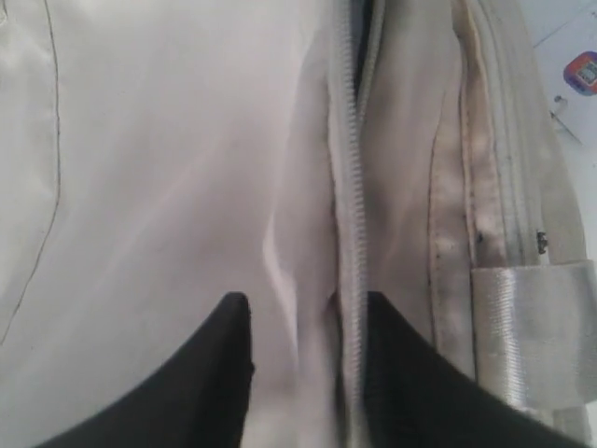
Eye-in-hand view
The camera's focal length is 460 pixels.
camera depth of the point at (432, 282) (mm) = 144
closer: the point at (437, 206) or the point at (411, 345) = point at (411, 345)
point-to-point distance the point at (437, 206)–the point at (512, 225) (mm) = 23
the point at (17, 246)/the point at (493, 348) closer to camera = point at (493, 348)
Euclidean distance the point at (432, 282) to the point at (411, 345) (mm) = 59
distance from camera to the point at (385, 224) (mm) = 150
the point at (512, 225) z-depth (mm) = 136
